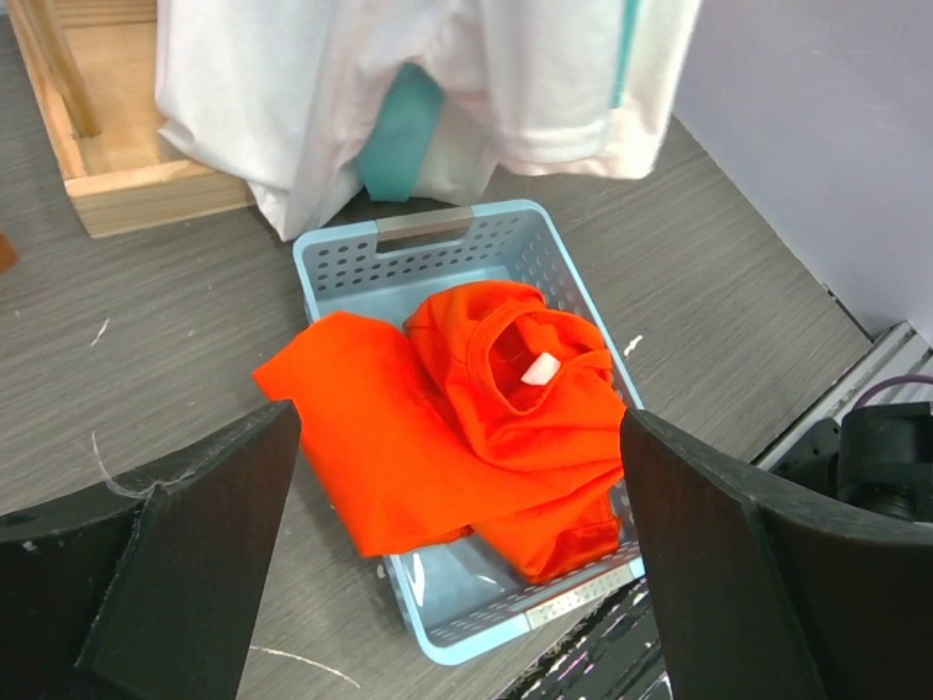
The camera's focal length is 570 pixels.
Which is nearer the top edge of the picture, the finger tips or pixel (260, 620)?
the finger tips
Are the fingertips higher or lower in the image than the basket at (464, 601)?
higher
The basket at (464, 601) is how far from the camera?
40.7 cm
